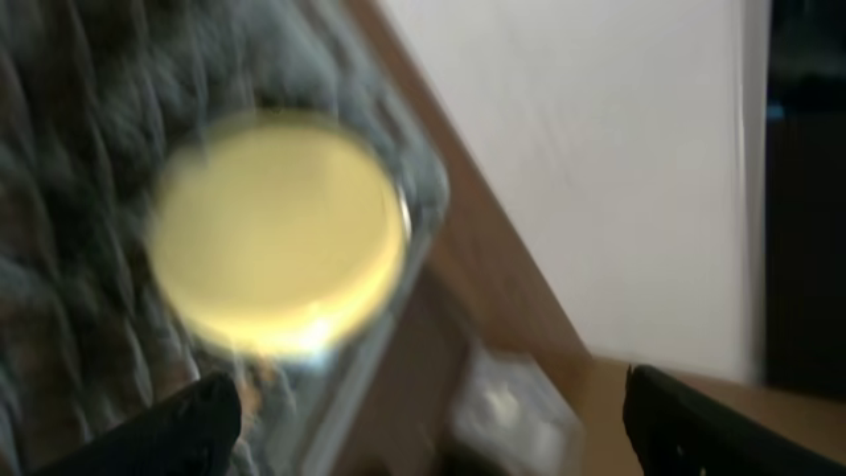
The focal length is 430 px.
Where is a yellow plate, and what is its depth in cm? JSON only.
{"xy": [278, 243], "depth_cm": 29.4}
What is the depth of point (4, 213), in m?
0.262
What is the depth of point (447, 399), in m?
0.660
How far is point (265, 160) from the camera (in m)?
0.321
